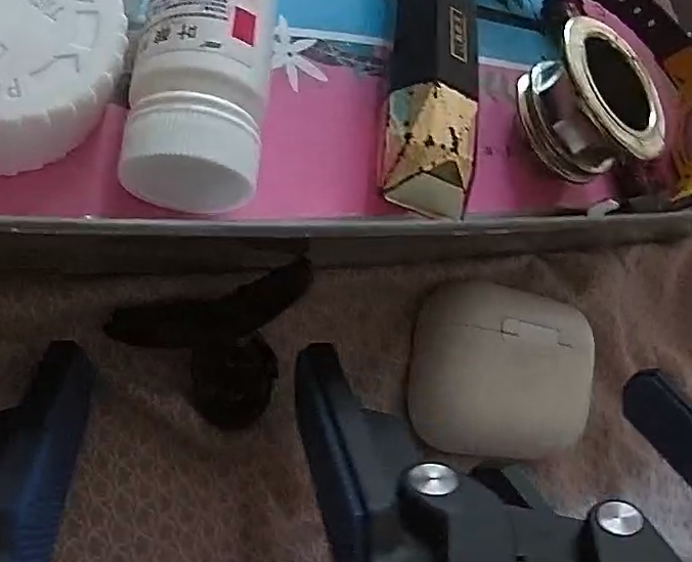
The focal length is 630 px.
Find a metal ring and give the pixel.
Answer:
(596, 98)

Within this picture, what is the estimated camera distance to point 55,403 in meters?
0.09

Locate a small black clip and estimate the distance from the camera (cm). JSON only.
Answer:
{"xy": [222, 339], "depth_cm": 12.5}

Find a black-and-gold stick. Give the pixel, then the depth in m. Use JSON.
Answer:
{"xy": [430, 75], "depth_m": 0.138}

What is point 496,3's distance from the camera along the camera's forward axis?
0.646 feet

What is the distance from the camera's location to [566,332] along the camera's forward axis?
169 mm

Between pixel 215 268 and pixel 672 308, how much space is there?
0.18m

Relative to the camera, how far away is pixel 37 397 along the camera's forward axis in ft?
0.30

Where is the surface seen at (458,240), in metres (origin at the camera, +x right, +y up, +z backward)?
(0.023, 0.008, -0.129)

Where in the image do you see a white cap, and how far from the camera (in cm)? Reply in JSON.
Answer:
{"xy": [0, 46], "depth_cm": 9.2}

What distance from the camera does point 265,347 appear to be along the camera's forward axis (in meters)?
0.13

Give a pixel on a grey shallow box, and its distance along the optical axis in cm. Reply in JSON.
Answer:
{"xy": [42, 230], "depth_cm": 8.1}

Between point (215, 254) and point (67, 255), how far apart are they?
2.5 cm

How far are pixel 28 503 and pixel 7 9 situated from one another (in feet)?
0.28

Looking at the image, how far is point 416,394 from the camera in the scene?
15.2 centimetres

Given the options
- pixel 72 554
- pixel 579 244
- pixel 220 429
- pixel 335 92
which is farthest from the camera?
pixel 579 244

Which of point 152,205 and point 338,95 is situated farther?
point 338,95

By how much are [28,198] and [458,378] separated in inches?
4.09

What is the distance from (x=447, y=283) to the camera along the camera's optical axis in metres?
0.16

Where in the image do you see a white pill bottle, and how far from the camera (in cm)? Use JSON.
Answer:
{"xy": [199, 93], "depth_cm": 10.4}

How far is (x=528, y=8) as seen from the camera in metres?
0.21

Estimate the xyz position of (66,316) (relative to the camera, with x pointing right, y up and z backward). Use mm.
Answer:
(-53, -8, -112)

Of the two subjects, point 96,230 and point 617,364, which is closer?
point 96,230
